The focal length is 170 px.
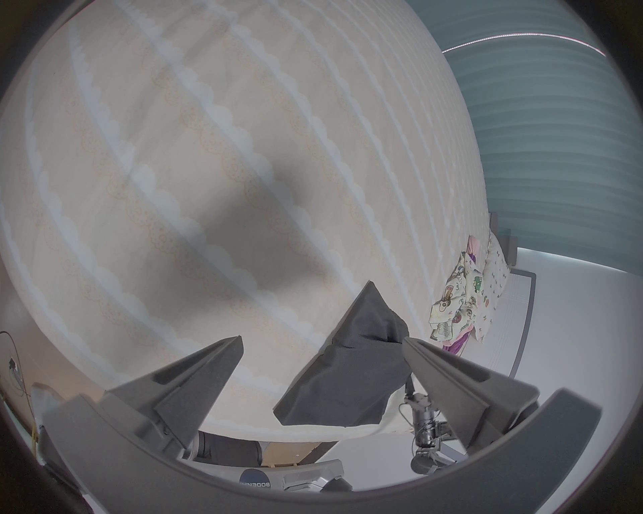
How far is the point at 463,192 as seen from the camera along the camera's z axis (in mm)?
454

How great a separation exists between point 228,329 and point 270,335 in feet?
0.14

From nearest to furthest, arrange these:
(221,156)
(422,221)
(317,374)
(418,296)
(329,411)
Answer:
(221,156), (317,374), (329,411), (422,221), (418,296)

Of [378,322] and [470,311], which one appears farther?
[470,311]

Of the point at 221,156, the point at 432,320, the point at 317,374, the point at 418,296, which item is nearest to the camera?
the point at 221,156

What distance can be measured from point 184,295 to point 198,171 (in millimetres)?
96

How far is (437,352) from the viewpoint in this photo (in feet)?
0.21

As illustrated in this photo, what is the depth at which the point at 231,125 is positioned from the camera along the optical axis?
0.11 meters

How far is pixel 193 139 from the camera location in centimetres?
9.8

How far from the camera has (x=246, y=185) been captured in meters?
0.13

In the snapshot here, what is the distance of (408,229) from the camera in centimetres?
26.8

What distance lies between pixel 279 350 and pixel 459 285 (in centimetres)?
51.3

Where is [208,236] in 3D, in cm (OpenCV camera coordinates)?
(-8.6, -1.6, 11.8)

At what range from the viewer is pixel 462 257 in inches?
18.70

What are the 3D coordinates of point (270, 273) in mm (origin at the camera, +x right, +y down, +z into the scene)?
(-45, 15, 152)

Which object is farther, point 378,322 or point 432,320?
point 432,320

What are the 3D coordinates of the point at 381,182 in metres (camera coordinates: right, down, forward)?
(0.082, -0.100, 0.214)

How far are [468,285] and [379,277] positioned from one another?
42.7cm

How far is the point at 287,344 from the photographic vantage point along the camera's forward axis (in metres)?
0.17

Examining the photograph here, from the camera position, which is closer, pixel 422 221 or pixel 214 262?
pixel 214 262

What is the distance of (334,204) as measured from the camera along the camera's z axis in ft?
0.59

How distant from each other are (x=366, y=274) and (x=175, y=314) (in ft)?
0.69

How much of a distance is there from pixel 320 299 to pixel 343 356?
0.275 ft
